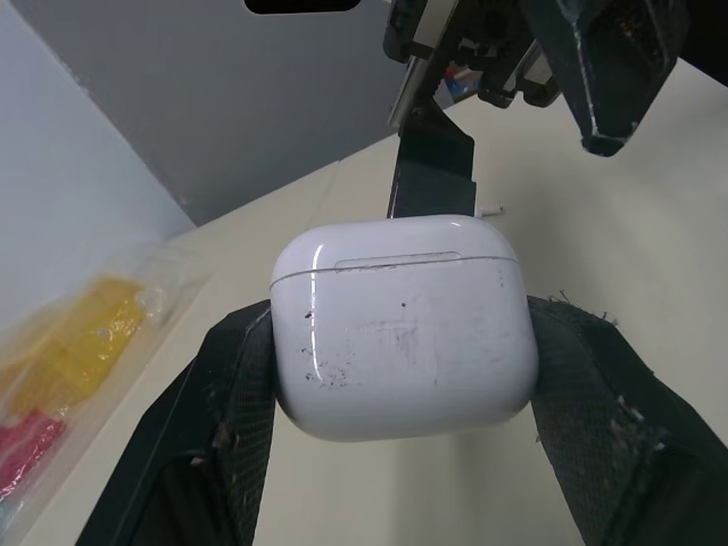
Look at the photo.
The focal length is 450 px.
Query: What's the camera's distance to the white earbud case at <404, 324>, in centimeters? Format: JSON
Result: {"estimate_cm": 8}
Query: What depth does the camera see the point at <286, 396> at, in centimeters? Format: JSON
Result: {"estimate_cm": 8}
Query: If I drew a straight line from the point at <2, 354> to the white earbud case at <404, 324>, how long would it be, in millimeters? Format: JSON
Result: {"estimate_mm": 576}
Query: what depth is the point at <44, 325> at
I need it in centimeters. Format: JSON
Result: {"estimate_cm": 49}
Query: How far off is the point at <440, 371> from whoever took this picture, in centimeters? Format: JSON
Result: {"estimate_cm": 8}
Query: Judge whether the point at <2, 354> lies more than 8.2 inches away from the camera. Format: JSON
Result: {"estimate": true}
